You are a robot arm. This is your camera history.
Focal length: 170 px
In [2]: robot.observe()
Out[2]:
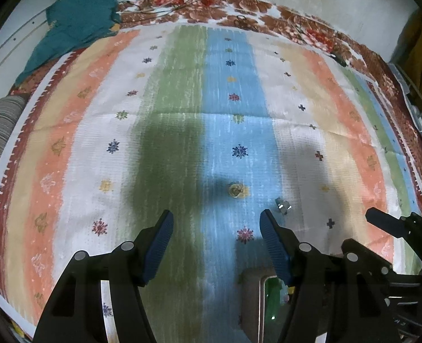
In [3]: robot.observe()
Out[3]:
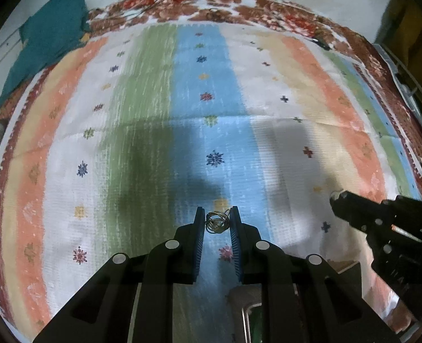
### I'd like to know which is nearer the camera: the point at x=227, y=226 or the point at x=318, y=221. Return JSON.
{"estimate": "point at x=227, y=226"}

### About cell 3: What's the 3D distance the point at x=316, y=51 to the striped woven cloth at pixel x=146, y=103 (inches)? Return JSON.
{"estimate_in": 22.7}

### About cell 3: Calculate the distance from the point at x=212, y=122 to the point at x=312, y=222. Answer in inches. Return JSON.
{"estimate_in": 7.8}

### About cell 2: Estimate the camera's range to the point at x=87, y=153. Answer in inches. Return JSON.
{"estimate_in": 8.6}

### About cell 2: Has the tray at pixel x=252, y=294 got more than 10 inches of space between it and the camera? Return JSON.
{"estimate": false}

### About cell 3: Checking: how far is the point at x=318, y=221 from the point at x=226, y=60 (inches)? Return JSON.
{"estimate_in": 13.3}

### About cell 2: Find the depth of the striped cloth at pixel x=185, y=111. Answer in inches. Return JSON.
{"estimate_in": 10.4}

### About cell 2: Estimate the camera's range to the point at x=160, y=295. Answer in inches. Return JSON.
{"estimate_in": 6.2}

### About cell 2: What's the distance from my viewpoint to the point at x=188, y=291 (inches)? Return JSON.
{"estimate_in": 6.5}

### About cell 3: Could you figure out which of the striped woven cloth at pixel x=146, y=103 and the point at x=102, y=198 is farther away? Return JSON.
{"estimate": "striped woven cloth at pixel x=146, y=103"}

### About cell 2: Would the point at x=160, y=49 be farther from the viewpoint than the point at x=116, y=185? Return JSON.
{"estimate": true}

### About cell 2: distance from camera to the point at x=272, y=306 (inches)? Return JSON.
{"estimate_in": 4.4}

